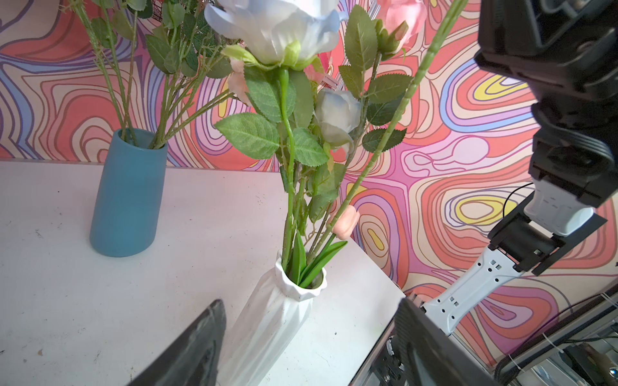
How far from the camera would you say pixel (403, 168) is? Give it in meters. Leave out the unit.
=> 0.795
Which one is more distant from the lens: pixel (386, 54) or pixel (60, 251)?
=> pixel (60, 251)
Is distance camera to pixel (141, 143) smaller than 0.73 meters?
=> Yes.
How far away from the viewer does pixel (416, 233) sit? Give it in meters. Leave out the unit.
=> 0.773
Tell me the distance between pixel (550, 329) and pixel (403, 168). Give it in meters. Leave out the unit.
=> 0.561
